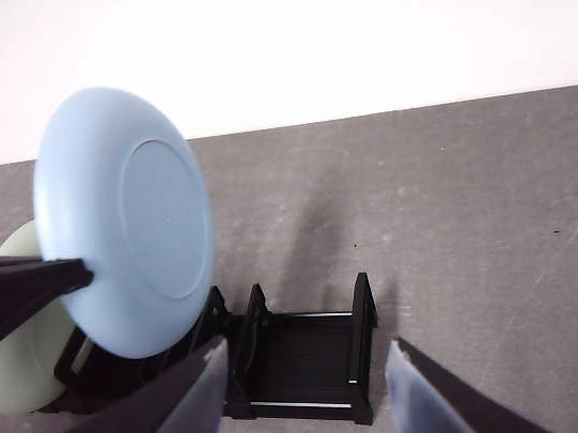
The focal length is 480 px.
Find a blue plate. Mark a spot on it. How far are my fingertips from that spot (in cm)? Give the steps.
Where the fingertips would meet: at (308, 348), depth ≈ 13.4 cm
Blue plate: at (123, 203), depth ≈ 29.2 cm
Ahead = object depth - fingertip depth = 29.2 - 13.4 = 15.8 cm
Right of the fingertips ≈ -11.2 cm
Down from the fingertips ≈ -5.7 cm
Straight-line distance = sqrt(ahead^2 + right^2 + down^2) = sqrt(15.8^2 + (-11.2)^2 + (-5.7)^2) = 20.2 cm
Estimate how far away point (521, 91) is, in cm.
73.3
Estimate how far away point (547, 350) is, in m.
0.45
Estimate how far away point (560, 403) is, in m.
0.42
